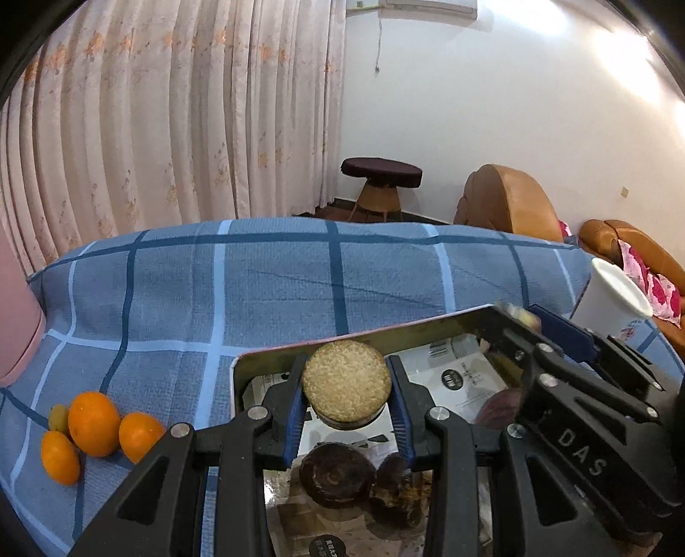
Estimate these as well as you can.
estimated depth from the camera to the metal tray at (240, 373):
14.0 cm
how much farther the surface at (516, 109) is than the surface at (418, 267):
121.0 cm
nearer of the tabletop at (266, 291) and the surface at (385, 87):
the tabletop at (266, 291)
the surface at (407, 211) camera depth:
241.1 cm
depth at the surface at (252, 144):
121.3 cm
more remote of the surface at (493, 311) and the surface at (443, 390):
the surface at (443, 390)
